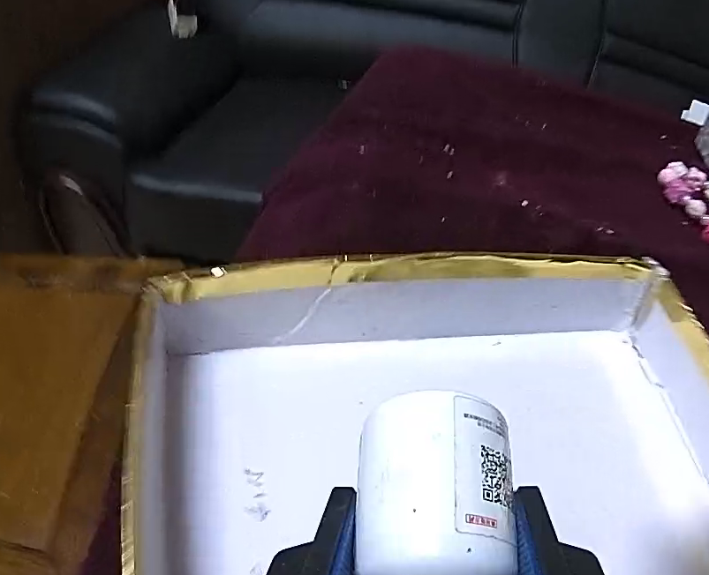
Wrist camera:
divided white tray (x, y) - divided white tray not found
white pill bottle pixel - column 426, row 476
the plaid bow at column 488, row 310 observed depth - not in the image
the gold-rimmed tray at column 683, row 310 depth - 21.5 centimeters
